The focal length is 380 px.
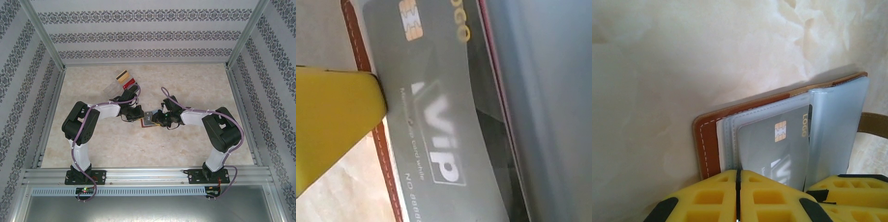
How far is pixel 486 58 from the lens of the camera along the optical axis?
9.3cm

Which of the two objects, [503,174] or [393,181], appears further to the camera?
[393,181]

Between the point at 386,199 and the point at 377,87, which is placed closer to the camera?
the point at 377,87

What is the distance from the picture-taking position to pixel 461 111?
0.337 ft

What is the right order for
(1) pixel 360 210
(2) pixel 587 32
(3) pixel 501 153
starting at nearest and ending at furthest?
(2) pixel 587 32, (3) pixel 501 153, (1) pixel 360 210

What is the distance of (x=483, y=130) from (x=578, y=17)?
0.04 m

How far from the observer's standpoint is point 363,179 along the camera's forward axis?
179 millimetres

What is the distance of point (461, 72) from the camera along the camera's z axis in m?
0.10

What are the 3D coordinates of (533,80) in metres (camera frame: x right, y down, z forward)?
(0.021, -0.007, 0.088)

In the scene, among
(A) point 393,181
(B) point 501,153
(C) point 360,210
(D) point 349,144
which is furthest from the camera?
(C) point 360,210

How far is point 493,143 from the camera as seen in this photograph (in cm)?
9.7

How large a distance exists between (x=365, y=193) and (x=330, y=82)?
3.19 inches

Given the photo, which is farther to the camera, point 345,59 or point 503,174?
point 345,59

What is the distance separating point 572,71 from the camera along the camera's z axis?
0.260 feet

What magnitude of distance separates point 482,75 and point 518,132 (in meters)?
0.02

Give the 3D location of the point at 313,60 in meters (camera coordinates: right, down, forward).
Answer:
(-0.058, -0.023, 0.182)

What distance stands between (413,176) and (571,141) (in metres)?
0.06

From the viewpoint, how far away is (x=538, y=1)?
0.267 feet

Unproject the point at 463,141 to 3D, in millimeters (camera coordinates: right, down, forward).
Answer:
(6, 8, 105)

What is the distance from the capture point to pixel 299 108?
0.11m

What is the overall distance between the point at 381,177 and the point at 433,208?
45 millimetres

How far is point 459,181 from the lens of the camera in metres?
0.11

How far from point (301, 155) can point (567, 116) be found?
70mm
